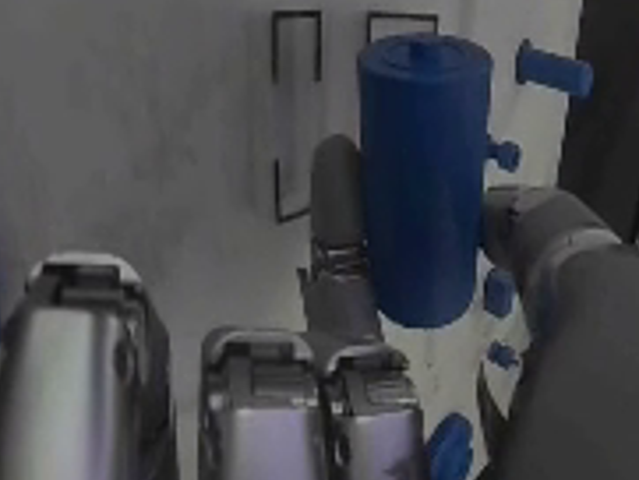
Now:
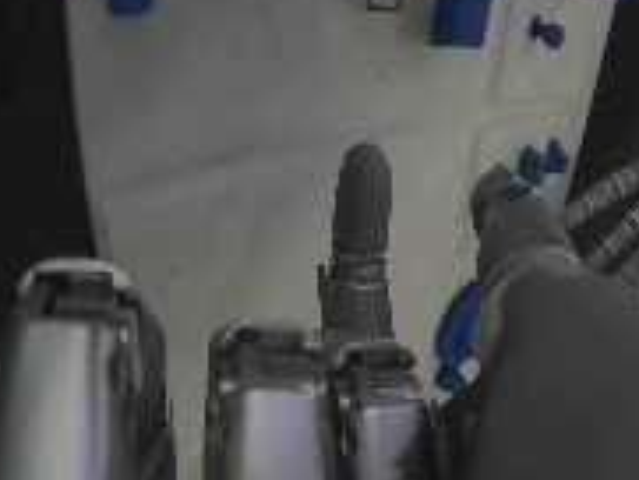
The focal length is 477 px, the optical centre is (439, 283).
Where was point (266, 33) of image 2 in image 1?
[158, 290]
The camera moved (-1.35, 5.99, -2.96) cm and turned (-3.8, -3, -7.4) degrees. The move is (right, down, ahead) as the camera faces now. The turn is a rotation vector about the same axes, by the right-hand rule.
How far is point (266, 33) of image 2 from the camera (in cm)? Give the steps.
In image 1: (158, 290)
Lens distortion: too large to triangulate
Depth ≈ 17.0 cm
